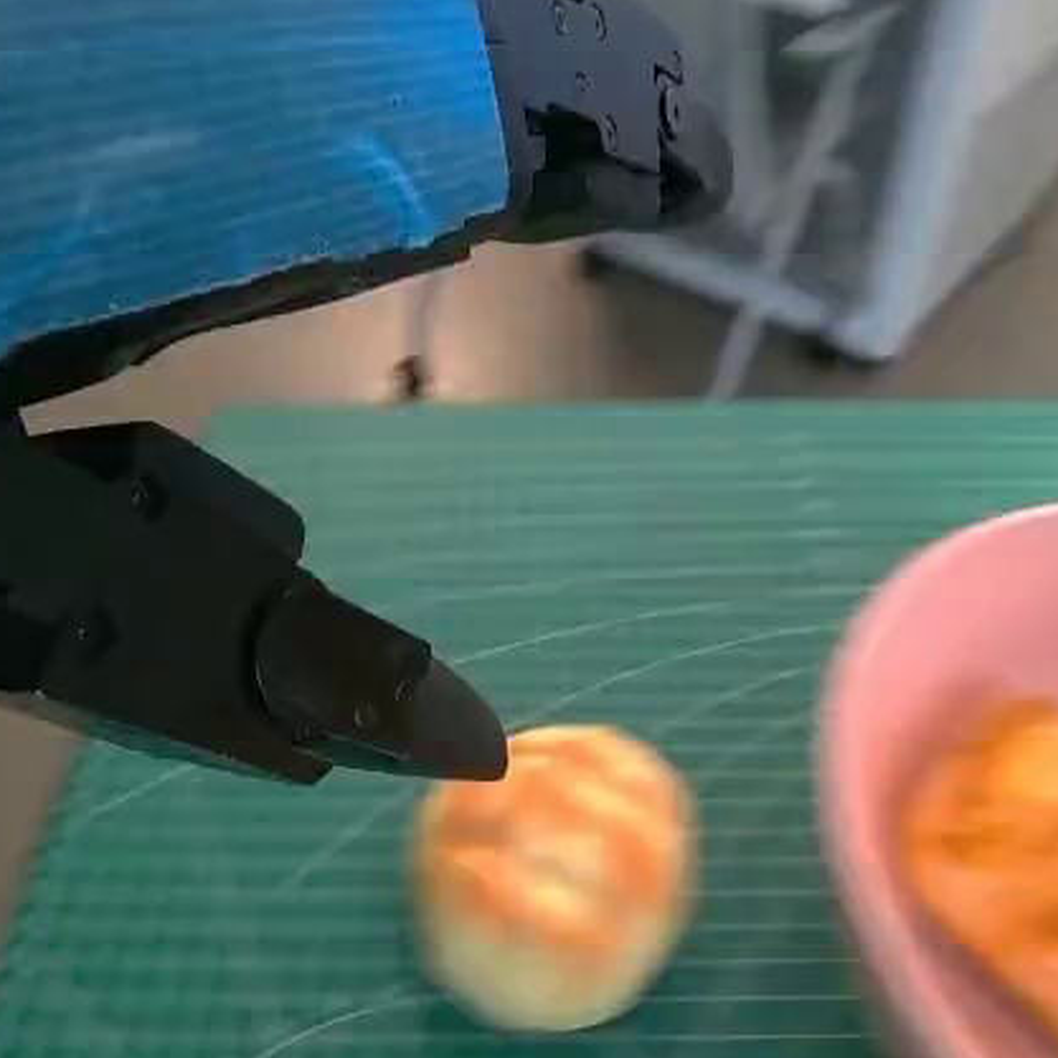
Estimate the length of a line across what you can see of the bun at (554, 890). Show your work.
Real size ≈ 7.4 cm
Endpoints: (554, 726), (554, 1031)
Size in the image = 1031 - 726 = 305 px
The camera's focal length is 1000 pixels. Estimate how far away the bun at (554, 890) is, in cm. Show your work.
Distance = focal length × real size / size in the image = 1000 × 7.4 / 305 = 24.3 cm
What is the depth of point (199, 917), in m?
0.28
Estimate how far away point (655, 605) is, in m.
0.37
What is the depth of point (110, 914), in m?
0.28
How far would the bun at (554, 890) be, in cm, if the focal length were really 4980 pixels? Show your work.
Distance = focal length × real size / size in the image = 4980 × 7.4 / 305 = 120.8 cm
